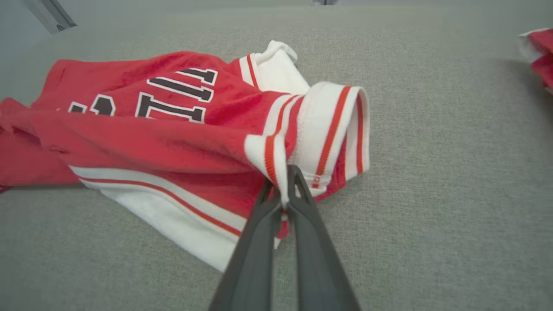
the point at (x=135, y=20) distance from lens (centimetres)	38
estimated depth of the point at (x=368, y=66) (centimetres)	22
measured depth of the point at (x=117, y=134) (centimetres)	13
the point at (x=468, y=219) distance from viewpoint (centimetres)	14
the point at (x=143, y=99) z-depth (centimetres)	17
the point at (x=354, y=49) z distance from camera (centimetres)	24
